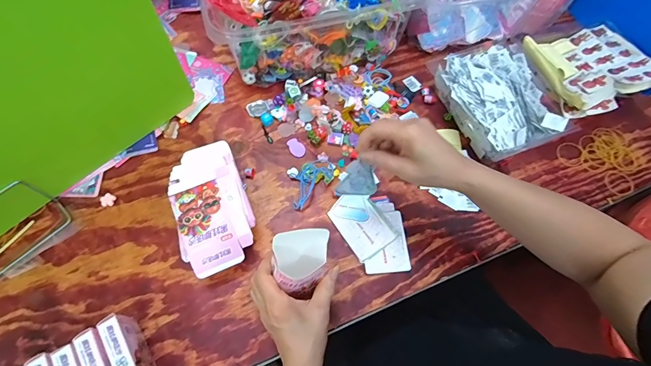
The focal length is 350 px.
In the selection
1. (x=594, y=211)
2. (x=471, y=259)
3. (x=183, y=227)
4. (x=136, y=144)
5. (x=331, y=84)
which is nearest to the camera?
(x=594, y=211)

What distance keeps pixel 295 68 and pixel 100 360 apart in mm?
488

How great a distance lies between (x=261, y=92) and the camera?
0.614m

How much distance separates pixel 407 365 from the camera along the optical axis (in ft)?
1.660

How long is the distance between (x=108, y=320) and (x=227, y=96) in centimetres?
38.2

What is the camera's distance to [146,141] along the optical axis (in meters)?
0.561

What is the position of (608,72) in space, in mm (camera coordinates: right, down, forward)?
(475, -186, 583)

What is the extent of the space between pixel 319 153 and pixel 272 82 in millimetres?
161

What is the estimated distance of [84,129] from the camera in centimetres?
68.8

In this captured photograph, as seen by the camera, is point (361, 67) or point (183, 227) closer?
point (183, 227)

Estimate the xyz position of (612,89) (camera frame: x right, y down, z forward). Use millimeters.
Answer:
(441, -144, 533)

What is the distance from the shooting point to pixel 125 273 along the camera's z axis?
47.8 centimetres

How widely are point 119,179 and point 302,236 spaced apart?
0.334 meters

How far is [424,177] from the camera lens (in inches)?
15.46

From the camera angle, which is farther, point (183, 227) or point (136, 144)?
point (136, 144)

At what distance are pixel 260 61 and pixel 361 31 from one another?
17.5 centimetres

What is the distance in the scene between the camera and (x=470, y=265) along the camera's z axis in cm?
50.0

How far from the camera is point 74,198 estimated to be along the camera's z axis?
517 millimetres

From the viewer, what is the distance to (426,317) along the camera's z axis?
52.6cm

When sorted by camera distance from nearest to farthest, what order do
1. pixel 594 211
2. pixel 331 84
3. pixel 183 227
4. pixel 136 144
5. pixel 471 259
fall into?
pixel 594 211 < pixel 183 227 < pixel 471 259 < pixel 136 144 < pixel 331 84

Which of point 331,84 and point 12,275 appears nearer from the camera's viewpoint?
point 12,275

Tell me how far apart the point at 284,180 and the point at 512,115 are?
0.366 m

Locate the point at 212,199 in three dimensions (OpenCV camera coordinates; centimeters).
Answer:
(-15.3, 2.2, 47.0)
